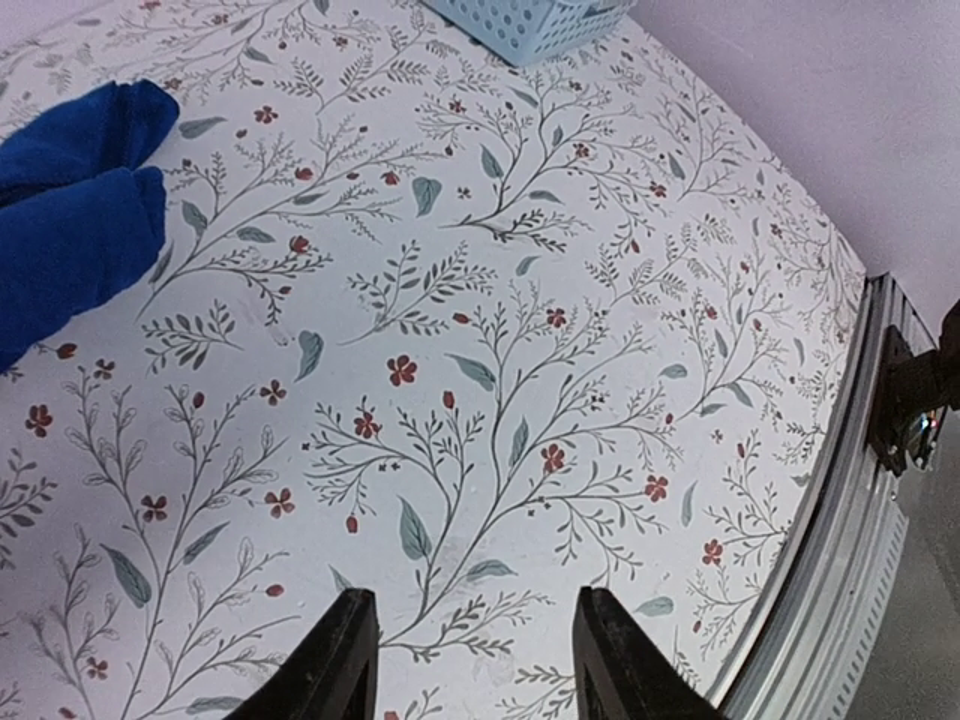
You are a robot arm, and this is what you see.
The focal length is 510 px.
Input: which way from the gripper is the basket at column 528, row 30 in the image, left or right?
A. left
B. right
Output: B.
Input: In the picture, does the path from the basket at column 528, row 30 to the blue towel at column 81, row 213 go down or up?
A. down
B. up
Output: A.
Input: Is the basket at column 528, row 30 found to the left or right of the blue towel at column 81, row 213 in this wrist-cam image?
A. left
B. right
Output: B.
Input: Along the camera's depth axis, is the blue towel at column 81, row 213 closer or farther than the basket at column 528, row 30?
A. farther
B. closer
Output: B.
